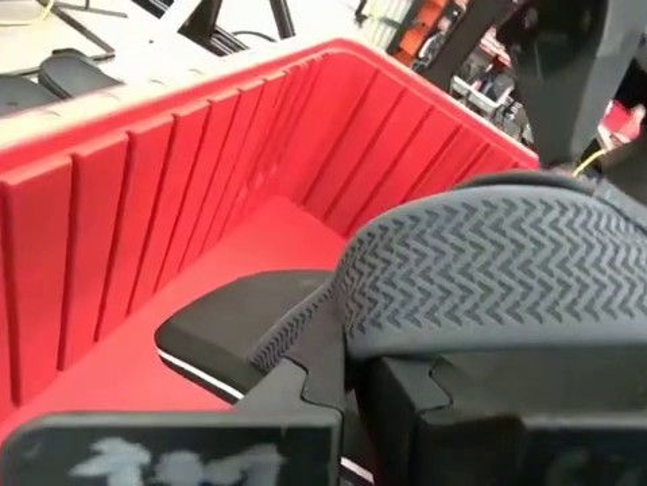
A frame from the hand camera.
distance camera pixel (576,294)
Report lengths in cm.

8.7cm.

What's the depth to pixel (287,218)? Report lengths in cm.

50.8cm.

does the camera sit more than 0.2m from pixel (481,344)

Nope.

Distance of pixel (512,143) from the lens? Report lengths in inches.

16.4in.

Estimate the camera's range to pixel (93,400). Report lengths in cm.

29.3cm.

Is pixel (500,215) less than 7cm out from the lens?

Nope.

